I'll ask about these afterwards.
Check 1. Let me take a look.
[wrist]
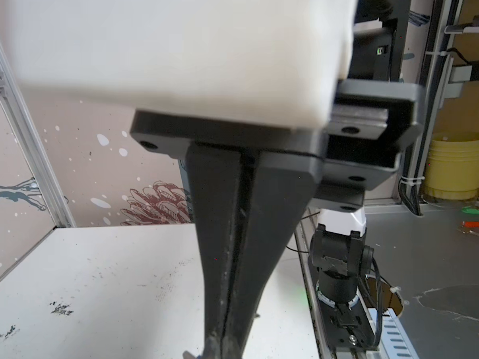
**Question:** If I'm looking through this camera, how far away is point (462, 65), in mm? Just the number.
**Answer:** 608

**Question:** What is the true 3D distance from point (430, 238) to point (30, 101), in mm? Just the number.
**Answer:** 1033

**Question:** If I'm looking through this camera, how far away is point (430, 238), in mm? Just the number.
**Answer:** 616

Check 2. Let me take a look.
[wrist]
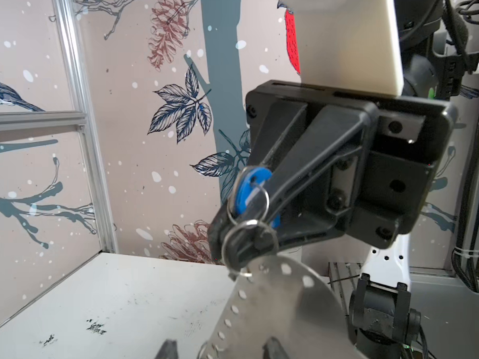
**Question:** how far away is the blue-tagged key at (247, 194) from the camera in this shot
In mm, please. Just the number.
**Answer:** 112

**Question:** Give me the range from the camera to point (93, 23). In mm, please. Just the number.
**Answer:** 738

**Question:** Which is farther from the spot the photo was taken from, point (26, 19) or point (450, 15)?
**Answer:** point (26, 19)

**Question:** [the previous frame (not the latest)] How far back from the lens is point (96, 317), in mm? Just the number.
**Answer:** 485

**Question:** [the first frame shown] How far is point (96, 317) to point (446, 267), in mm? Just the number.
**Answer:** 679

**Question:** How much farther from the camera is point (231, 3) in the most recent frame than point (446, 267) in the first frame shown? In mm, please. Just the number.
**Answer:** 102

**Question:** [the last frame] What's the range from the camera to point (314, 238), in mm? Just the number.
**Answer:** 140

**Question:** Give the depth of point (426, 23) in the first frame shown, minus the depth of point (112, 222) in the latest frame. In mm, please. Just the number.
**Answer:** -296

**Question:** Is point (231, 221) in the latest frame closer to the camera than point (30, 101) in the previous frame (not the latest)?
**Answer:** yes

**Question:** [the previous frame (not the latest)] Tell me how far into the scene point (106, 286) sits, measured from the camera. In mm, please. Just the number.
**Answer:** 553

